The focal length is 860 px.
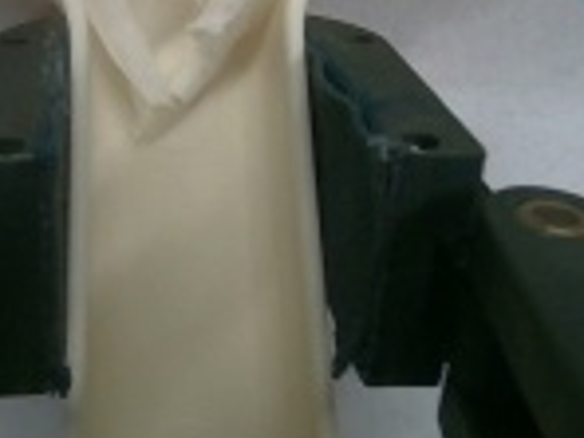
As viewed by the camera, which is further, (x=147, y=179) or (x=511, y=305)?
(x=147, y=179)

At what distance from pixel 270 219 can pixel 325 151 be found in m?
0.016

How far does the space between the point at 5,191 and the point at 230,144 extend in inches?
1.46

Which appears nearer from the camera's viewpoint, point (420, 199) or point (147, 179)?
point (420, 199)

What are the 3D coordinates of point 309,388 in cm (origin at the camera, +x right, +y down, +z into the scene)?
(0.1, 1.9, 9.8)

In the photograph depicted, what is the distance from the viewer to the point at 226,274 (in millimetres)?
102

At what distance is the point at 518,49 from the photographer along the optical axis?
0.122 m

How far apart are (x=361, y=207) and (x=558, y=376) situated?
0.024 m

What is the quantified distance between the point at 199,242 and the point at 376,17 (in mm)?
39

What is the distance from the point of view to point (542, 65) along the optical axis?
122 millimetres

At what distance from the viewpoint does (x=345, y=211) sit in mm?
86

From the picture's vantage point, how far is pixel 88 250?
94 millimetres

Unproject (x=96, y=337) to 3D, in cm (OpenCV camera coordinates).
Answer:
(-2.2, 1.3, 9.6)

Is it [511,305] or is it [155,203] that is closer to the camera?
[511,305]

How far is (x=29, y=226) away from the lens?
0.234 feet

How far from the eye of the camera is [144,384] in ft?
0.321

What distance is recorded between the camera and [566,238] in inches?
2.91

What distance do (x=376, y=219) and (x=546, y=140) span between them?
0.052m

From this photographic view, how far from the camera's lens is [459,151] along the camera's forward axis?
0.076 metres

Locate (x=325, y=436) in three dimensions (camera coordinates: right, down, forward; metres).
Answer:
(0.003, 0.023, 0.096)

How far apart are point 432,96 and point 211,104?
0.028m
